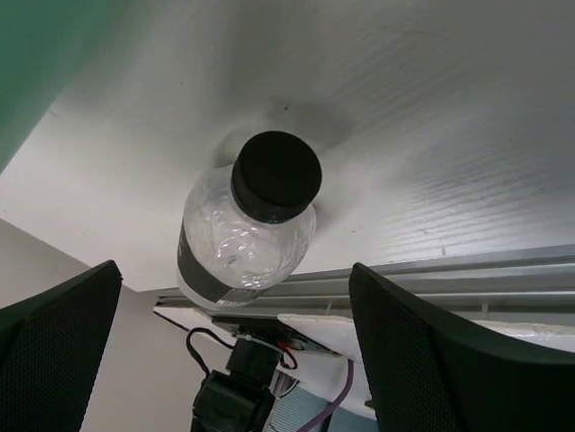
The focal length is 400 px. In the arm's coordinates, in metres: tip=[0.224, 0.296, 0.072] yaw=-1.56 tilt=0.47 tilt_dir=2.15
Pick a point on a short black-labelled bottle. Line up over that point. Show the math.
Short black-labelled bottle: pixel (248, 220)
Where the gripper would land: (255, 227)
Offset right in the image ~ -0.004 m
Offset up in the image ~ 0.001 m
Image right, in the arm's axes = (cos(yaw), sin(yaw)) = (cos(-1.56), sin(-1.56)) = (0.011, -1.000)
Image up, in the arm's axes = (-sin(yaw), cos(yaw)) = (1.000, 0.011)
Move = offset right * image right + offset up * image up = -0.004 * (0.011, -1.000) + 0.001 * (1.000, 0.011) = (0.001, 0.004) m
Target = tip + move = (0.224, 0.296) + (0.001, 0.004) = (0.225, 0.300) m
Distance to move = sqrt(0.001**2 + 0.004**2) = 0.004 m
Lined up before moving (within 0.02 m)? 0.004 < 0.02, so yes
